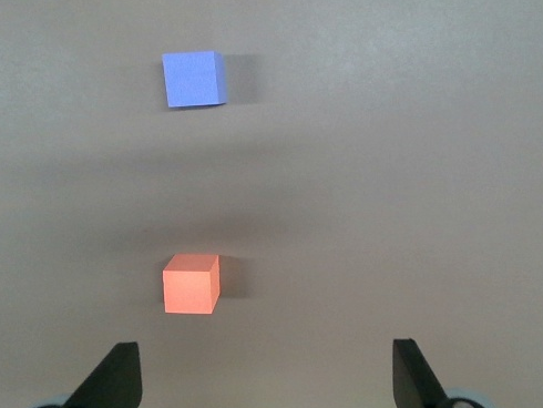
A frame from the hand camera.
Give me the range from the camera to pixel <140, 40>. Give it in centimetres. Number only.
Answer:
54.1
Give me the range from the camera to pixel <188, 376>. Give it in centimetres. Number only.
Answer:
67.5
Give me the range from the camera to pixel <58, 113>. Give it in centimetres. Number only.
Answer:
57.5
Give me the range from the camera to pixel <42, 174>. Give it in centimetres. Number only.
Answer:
60.0
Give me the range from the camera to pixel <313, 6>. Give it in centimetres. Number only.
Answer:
51.3
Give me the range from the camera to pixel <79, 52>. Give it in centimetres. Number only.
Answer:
55.1
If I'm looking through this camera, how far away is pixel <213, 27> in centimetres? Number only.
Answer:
52.9
